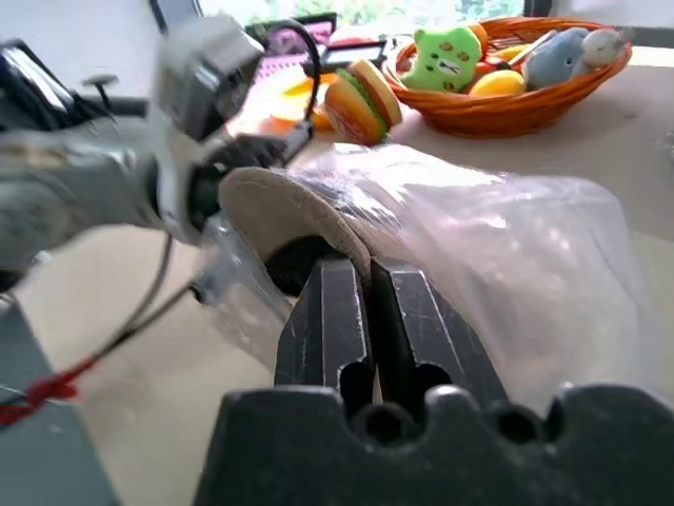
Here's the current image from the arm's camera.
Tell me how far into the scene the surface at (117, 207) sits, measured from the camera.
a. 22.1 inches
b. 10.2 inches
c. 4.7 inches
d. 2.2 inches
b
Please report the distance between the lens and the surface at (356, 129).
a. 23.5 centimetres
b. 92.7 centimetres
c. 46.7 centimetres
c
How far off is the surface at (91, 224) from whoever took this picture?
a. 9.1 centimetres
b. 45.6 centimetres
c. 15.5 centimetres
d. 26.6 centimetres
d
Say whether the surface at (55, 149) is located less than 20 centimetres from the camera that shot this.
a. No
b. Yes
a
